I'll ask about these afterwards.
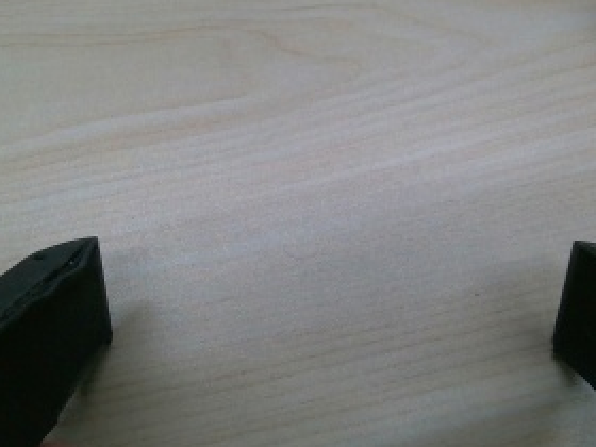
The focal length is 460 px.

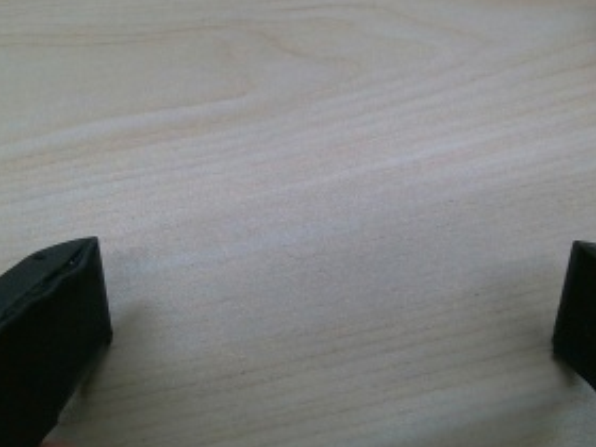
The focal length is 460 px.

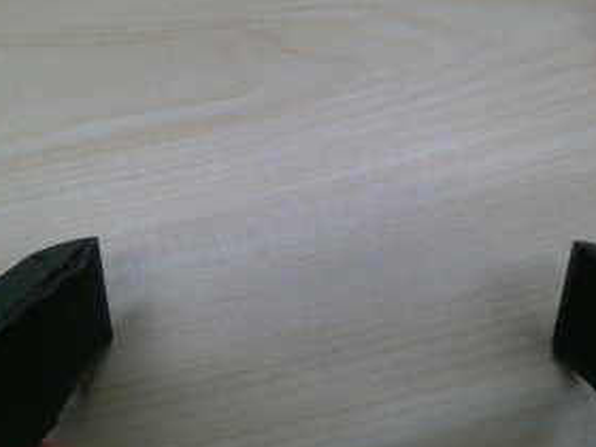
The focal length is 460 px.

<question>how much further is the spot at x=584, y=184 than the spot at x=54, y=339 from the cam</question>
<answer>2in</answer>
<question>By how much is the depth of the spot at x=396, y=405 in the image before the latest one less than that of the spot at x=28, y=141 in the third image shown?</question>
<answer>1in</answer>
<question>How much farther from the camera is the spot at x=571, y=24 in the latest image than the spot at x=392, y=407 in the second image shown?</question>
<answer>2in</answer>
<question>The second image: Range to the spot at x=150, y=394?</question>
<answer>4in</answer>
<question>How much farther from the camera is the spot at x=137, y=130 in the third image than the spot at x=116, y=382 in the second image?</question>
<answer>1in</answer>
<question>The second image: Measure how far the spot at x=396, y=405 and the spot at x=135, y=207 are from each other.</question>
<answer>3in</answer>
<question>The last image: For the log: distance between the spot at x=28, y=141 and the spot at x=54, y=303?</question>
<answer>3in</answer>
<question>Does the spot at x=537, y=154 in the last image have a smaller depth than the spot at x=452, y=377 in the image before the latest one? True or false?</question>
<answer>false</answer>
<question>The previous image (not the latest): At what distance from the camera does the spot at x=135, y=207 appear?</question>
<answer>4in</answer>
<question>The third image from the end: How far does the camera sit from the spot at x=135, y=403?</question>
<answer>4in</answer>
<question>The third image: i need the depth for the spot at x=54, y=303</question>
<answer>3in</answer>
